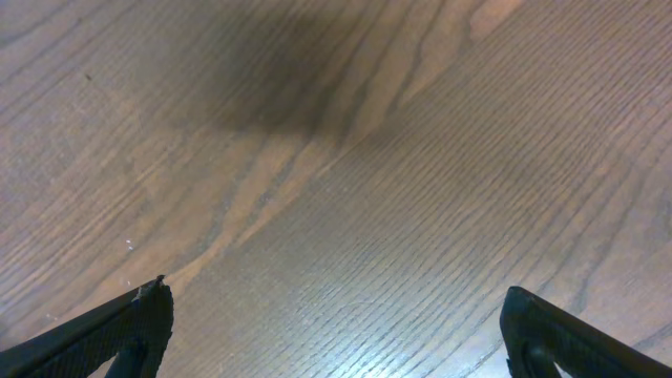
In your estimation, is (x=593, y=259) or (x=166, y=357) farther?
(x=166, y=357)

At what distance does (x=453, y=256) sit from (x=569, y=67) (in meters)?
0.151

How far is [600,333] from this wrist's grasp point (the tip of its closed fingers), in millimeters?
60

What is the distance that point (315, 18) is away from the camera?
24.7cm

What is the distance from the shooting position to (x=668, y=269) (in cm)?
21.9

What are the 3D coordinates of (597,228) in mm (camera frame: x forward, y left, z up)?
(224, -176, -27)

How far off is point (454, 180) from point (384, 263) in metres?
0.074

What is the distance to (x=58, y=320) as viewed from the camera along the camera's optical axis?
0.828ft

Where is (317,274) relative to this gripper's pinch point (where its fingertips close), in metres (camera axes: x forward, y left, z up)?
(0.142, 0.010, -0.026)

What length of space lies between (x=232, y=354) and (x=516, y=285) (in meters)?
0.201

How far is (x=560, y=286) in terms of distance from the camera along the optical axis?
0.224 m

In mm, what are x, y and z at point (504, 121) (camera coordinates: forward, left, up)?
(232, -117, 45)

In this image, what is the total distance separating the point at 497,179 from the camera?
9.07 inches

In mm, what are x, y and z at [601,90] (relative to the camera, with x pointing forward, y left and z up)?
(228, -181, 65)

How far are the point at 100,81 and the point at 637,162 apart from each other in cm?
38.8

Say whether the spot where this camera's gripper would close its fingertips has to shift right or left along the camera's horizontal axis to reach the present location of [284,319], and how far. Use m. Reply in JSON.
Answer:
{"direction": "left", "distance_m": 0.034}

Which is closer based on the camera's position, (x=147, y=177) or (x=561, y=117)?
(x=561, y=117)

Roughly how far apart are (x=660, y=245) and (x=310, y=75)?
0.852 ft

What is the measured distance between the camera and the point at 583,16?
0.231 metres

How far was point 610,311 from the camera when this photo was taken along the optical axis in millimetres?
220

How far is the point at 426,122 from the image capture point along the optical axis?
0.775 feet

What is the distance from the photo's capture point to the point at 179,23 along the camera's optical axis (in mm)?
256

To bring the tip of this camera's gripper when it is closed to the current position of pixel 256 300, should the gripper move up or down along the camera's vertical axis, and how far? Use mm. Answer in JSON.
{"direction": "down", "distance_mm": 45}

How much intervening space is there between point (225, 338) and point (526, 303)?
21.5cm
